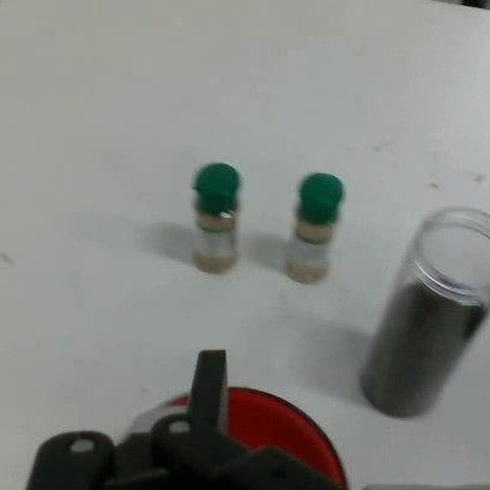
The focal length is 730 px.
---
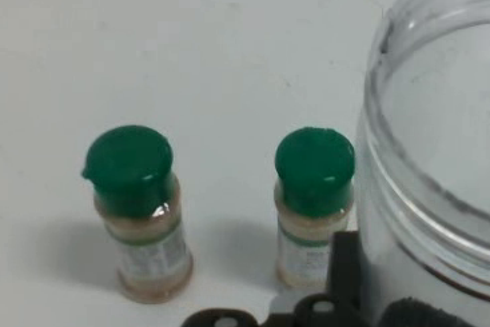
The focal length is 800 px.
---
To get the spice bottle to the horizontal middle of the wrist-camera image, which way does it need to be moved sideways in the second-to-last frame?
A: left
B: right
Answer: A
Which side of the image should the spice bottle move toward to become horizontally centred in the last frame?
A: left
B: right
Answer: B
